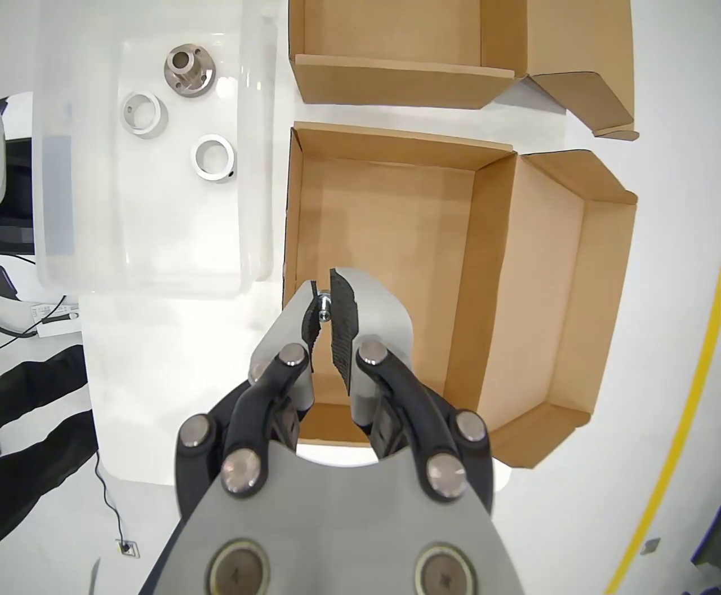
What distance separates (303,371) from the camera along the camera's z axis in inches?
3.36

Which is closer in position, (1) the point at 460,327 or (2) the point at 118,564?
(1) the point at 460,327

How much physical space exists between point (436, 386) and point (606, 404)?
1.428 metres

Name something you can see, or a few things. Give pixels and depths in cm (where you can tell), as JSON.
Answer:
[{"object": "metal flange", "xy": [191, 67], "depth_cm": 27.0}, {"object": "clear plastic tray", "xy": [140, 247]}, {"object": "small metal bolt", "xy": [323, 307]}]

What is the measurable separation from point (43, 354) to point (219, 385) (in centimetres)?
125.5

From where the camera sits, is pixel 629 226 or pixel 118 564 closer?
pixel 629 226

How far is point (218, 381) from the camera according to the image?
0.350 meters

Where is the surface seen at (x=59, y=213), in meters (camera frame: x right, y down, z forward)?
(-0.279, -0.073, 0.251)

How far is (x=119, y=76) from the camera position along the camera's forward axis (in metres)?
0.289

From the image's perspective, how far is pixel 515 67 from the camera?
9.67 inches

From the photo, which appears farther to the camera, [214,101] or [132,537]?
[132,537]

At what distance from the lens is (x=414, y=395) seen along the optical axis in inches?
2.93

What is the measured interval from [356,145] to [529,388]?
0.390 metres

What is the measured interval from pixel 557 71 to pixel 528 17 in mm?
59

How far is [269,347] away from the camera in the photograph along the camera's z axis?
0.094m

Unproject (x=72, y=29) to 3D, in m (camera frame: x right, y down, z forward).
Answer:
(-0.271, -0.260, 0.234)

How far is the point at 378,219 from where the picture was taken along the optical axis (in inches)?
12.58

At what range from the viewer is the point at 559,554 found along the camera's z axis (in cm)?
130.3
